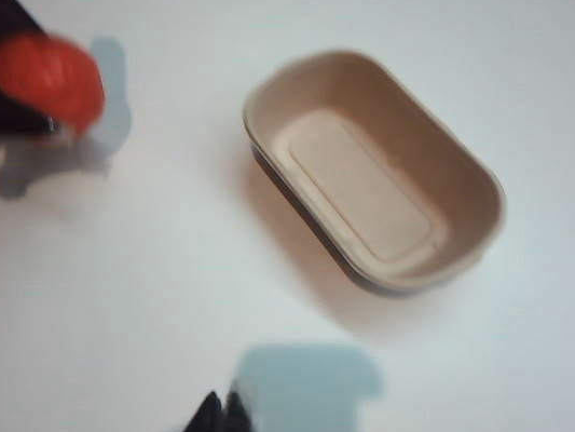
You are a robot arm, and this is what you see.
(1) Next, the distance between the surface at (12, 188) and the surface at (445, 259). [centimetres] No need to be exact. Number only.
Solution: 32
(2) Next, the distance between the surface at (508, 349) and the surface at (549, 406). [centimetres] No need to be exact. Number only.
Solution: 4
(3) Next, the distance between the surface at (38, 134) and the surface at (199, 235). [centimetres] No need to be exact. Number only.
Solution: 12
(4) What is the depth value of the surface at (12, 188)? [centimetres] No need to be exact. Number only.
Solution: 37
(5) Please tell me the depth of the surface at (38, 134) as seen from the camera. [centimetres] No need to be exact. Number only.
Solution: 30
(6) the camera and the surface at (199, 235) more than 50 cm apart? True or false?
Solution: False.
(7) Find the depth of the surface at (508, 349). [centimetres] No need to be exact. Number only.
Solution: 32
